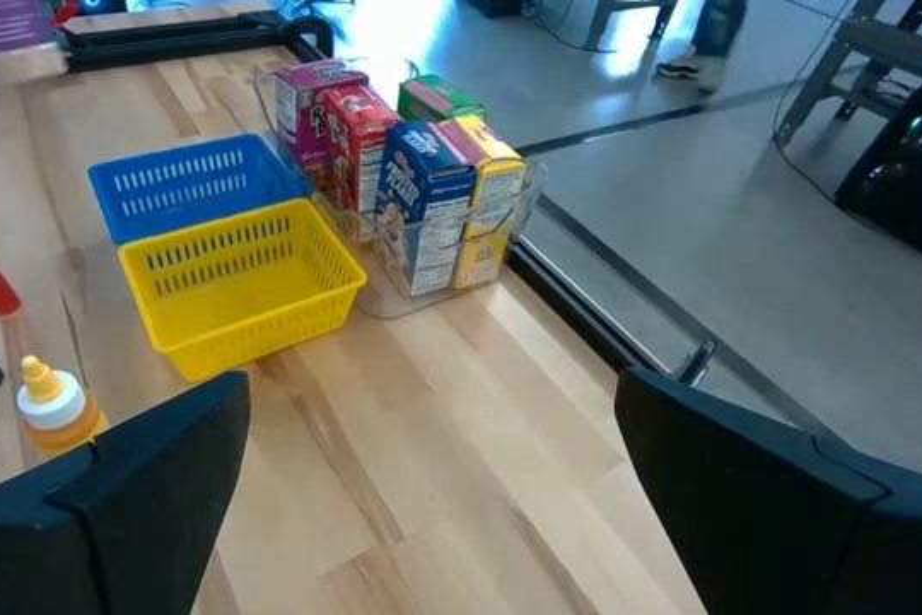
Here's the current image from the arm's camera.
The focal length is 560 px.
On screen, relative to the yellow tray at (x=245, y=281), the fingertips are lower.
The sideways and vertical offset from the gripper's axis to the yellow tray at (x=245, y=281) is 13.6 centimeters to the left and 8.8 centimeters down.
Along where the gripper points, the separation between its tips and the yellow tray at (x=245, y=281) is 35.0 centimeters.
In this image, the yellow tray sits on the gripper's left.
